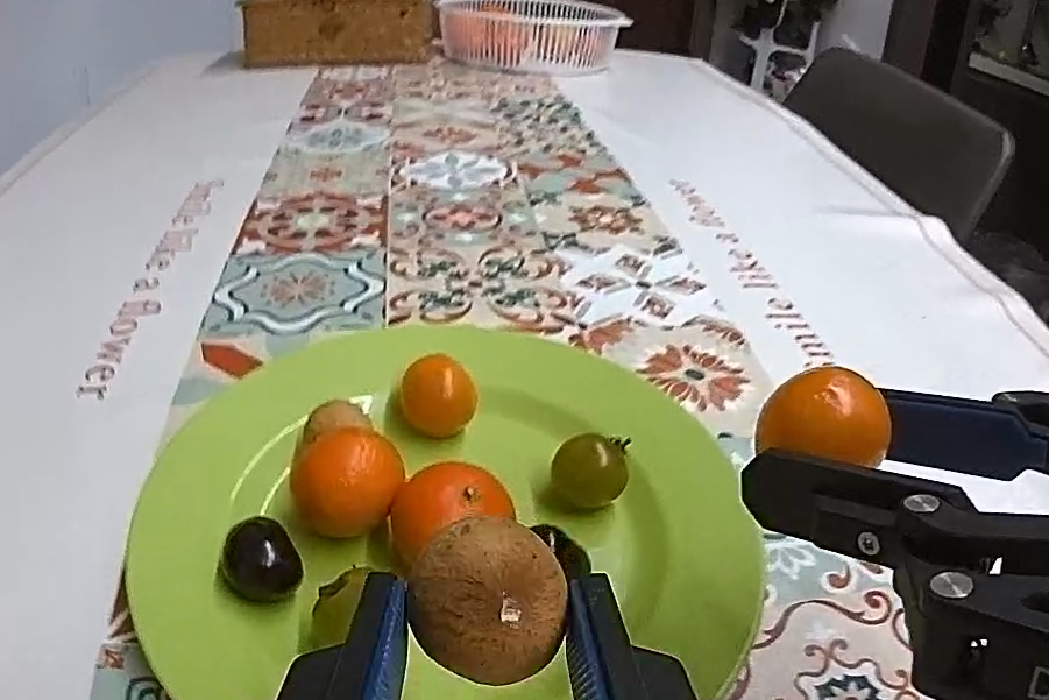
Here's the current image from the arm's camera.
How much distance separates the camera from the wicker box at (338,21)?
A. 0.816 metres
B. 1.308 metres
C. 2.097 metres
A
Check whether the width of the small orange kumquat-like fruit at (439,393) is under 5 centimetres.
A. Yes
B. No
A
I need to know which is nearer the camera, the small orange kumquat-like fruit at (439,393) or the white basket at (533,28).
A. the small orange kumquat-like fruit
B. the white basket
A
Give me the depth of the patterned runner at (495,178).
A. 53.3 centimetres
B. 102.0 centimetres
A
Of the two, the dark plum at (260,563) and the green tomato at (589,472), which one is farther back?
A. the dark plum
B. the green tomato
B
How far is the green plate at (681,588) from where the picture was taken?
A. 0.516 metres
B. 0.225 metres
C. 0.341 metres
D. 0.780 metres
B
